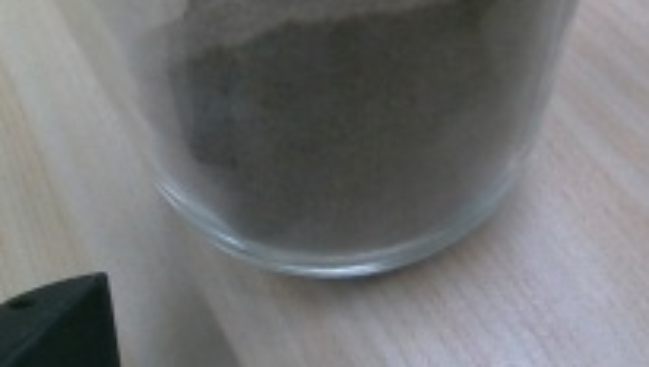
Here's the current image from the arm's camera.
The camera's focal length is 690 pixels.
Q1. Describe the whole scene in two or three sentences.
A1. A clear, round container holding a dark greyish-brown, grainy or powdery substance stands on a light wood-grain surface. Part of a black object, probably the gripper, pokes in at the lower left corner. The view is close up and slightly blurry, with the top of the container out of frame.

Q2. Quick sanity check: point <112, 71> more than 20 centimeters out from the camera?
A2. no

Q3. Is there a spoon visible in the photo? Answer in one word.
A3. No

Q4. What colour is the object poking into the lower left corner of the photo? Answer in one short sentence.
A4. The object in the lower left corner is black.

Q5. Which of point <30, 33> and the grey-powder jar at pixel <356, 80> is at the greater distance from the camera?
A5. point <30, 33>

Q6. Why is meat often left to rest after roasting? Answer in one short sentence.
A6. Resting helps the meat keep its juices when it is cut.

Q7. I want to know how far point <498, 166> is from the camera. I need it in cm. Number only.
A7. 6

